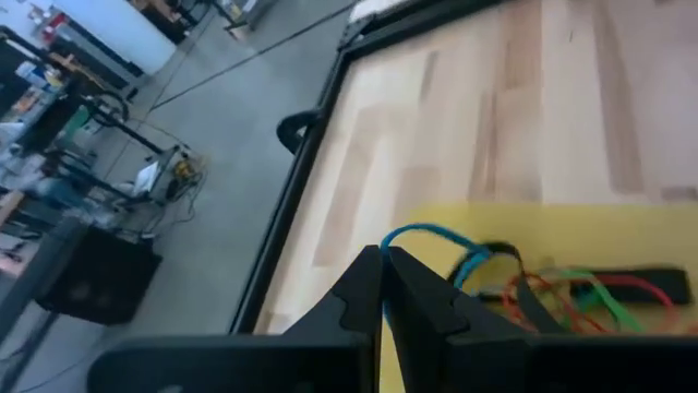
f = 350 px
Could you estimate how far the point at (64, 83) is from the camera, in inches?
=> 99.6 in
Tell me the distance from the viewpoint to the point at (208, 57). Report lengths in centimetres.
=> 419.5 cm
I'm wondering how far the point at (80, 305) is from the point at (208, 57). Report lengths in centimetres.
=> 317.4 cm
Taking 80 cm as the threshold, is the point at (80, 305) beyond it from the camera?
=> Yes
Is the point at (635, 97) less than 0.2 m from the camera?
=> No
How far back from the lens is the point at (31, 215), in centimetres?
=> 239.4 cm
